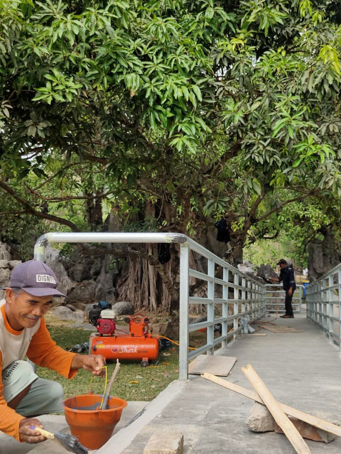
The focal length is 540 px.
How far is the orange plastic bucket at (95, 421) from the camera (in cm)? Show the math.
Endpoints: (63, 404), (127, 404)
True size ≈ 33.9 cm
Size in pixels = 127 - 63 = 64 px
Depth = focal length · true size / size in pixels = 540 · 33.9 / 64 = 286.0 cm
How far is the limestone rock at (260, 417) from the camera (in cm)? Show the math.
Endpoints: (245, 421), (275, 422)
True size ≈ 16.5 cm
Size in pixels = √((275 - 245)² + (422 - 421)²) = 30 px
Depth = focal length · true size / size in pixels = 540 · 16.5 / 30 = 297.0 cm
